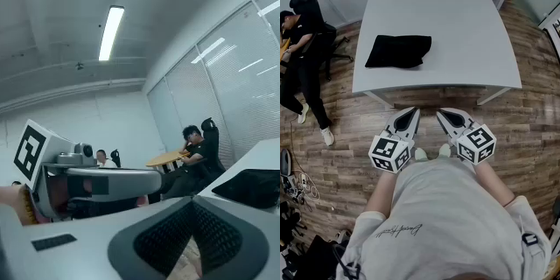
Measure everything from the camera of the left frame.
Operator: how far is the bag near (257, 186) from the point at (219, 189) in real life
Measure in meters. Return JSON.
Robot: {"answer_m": 0.19}
Operator: dist the point at (138, 108) to the point at (166, 102)? Measure in meters. Return JSON.
Robot: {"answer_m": 0.96}
Operator: Quick one: depth of the bag near (257, 186)? Measure in meters. Return JSON.
Robot: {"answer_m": 0.29}
Operator: What's the z-distance of the point at (231, 64) from the camera? Measure in meters. Return JSON.
Robot: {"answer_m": 1.24}
Operator: Which is nearest the camera out of the point at (166, 102) and the point at (219, 189)? Return JSON.
Robot: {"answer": "point at (219, 189)"}
Operator: What is the distance between the camera and the point at (196, 80)? Measure in meters. Return JSON.
Robot: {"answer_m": 1.86}
Operator: Report the depth value at the point at (91, 172). Measure in meters. Return JSON.
Robot: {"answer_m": 0.13}
Operator: What distance is the point at (223, 65) from the camera at? Measure in meters. Return JSON.
Robot: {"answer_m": 1.35}
